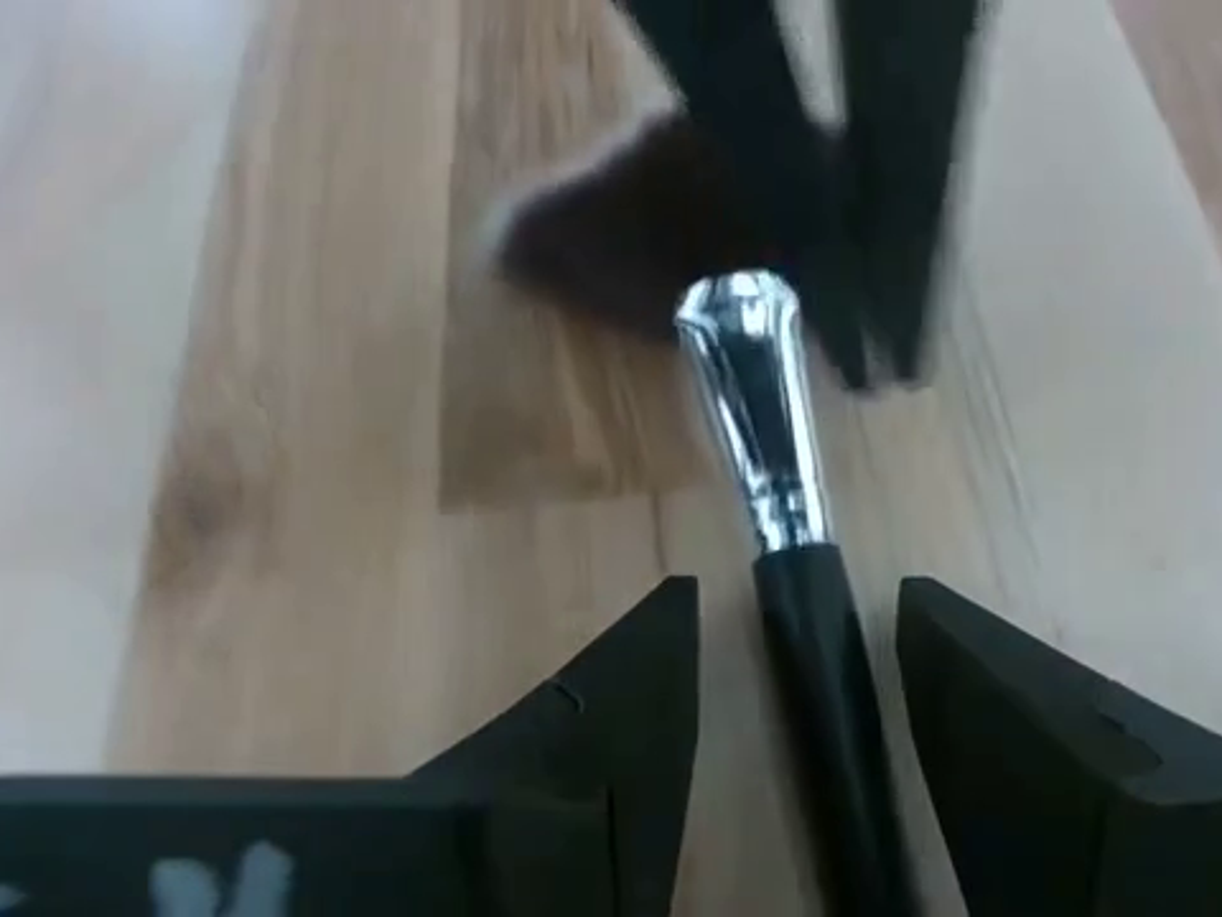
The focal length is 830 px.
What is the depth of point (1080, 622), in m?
0.111
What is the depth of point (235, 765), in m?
0.106
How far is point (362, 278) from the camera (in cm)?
13.6
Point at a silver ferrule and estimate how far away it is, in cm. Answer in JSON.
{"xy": [737, 309], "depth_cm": 11.6}
